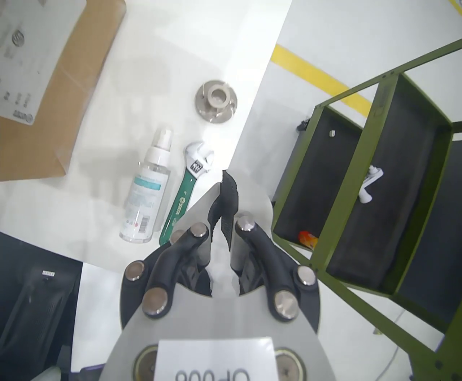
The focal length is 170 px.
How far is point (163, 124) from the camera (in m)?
0.229
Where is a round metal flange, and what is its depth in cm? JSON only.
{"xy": [216, 101], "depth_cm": 21.8}
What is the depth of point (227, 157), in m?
0.244
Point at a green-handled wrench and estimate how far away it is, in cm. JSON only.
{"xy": [187, 187], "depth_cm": 23.4}
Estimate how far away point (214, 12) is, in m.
0.224
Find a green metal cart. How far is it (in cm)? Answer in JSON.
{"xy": [350, 185], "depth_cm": 48.2}
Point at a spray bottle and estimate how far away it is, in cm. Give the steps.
Pixel: (145, 195)
Edge pixels: (131, 242), (166, 127)
Apparent size = √((166 − 131)² + (242 − 127)²) = 120 px
Physical size ≈ 14.1 cm
Distance = focal length × physical size ÷ apparent size = 170 × 14.1 ÷ 120 = 20.0 cm
